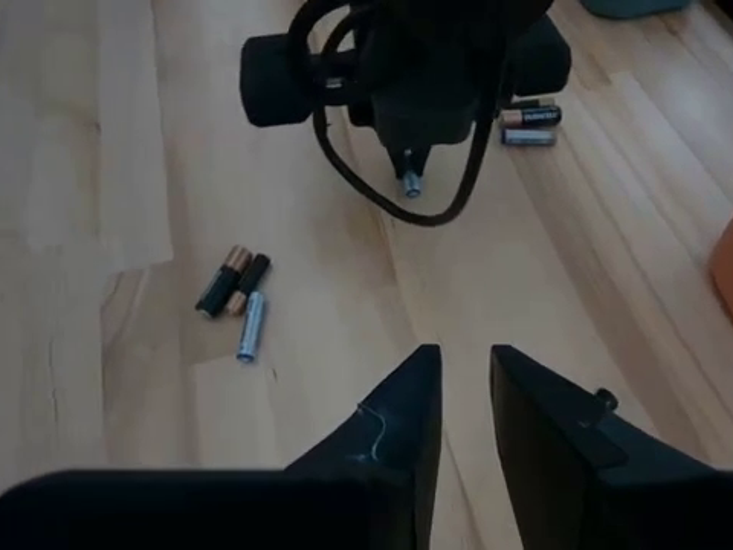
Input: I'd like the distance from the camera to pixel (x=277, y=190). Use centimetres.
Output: About 36.6 centimetres.
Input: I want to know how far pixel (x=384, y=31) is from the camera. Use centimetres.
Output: About 23.1 centimetres.
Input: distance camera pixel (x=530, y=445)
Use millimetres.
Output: About 74 millimetres.
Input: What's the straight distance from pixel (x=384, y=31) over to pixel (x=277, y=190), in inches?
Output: About 6.4 inches.
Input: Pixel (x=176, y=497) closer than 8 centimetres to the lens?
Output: Yes.
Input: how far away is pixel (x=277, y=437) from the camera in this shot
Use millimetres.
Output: About 283 millimetres.
